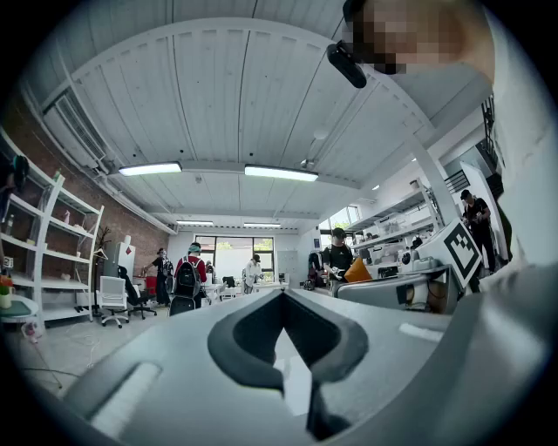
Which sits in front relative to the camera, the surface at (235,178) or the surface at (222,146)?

The surface at (222,146).

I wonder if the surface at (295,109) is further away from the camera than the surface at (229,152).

Nope.

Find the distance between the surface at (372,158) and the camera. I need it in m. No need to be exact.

2.1 metres.

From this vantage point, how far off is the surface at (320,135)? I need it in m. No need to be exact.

1.4 metres.

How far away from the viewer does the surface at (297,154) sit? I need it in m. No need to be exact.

2.1 metres.

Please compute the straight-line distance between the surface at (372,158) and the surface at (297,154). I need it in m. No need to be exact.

1.5 metres.

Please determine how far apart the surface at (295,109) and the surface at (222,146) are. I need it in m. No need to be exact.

1.2 metres.

